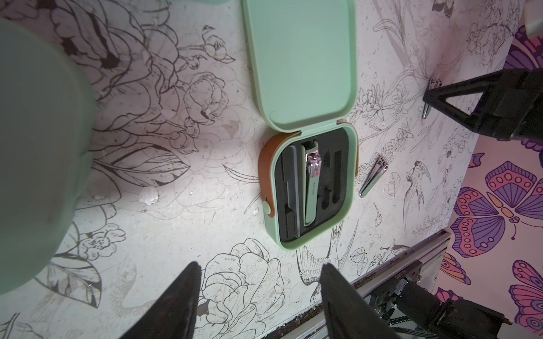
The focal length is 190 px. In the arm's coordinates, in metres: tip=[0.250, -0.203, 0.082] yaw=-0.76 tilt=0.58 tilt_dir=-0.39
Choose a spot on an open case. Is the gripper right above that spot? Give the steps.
Open case: at (302, 58)
Going straight down, the gripper lands at: (216, 212)
Error right in the picture ≈ 0.079 m
Error up in the picture ≈ 0.113 m
Picture right, in the arm's axes = (cos(yaw), sin(yaw)) = (cos(-0.76), sin(-0.76)) = (0.725, -0.689)
Picture up, in the arm's axes = (-sin(yaw), cos(yaw)) = (0.689, 0.725)
Move = error right × picture right + error up × picture up = 0.079 × (0.725, -0.689) + 0.113 × (0.689, 0.725) = (0.135, 0.027) m
New position = tip + move = (0.250, -0.203) + (0.135, 0.027) = (0.385, -0.176) m
Distance to move = √(0.135² + 0.027²) = 0.138 m
Lined up (within 0.02 m)? 0.138 ≥ 0.02, so no
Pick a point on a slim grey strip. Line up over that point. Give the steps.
Slim grey strip: at (296, 190)
Going straight down, the gripper lands at: (216, 212)
Error right in the picture ≈ 0.071 m
Error up in the picture ≈ 0.008 m
Picture right, in the arm's axes = (cos(yaw), sin(yaw)) = (cos(-0.76), sin(-0.76)) = (0.725, -0.689)
Picture up, in the arm's axes = (-sin(yaw), cos(yaw)) = (0.689, 0.725)
Move = error right × picture right + error up × picture up = 0.071 × (0.725, -0.689) + 0.008 × (0.689, 0.725) = (0.057, -0.043) m
New position = tip + move = (0.250, -0.203) + (0.057, -0.043) = (0.307, -0.246) m
Distance to move = √(0.057² + (-0.043)²) = 0.071 m
Lined up before the move (within 0.02 m)? 0.071 ≥ 0.02, so no
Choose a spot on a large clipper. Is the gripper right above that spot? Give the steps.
Large clipper: at (313, 182)
Going straight down, the gripper lands at: (216, 212)
Error right in the picture ≈ 0.089 m
Error up in the picture ≈ 0.013 m
Picture right, in the arm's axes = (cos(yaw), sin(yaw)) = (cos(-0.76), sin(-0.76)) = (0.725, -0.689)
Picture up, in the arm's axes = (-sin(yaw), cos(yaw)) = (0.689, 0.725)
Move = error right × picture right + error up × picture up = 0.089 × (0.725, -0.689) + 0.013 × (0.689, 0.725) = (0.073, -0.052) m
New position = tip + move = (0.250, -0.203) + (0.073, -0.052) = (0.323, -0.255) m
Distance to move = √(0.073² + (-0.052)²) = 0.090 m
Lined up (within 0.02 m)? 0.090 ≥ 0.02, so no
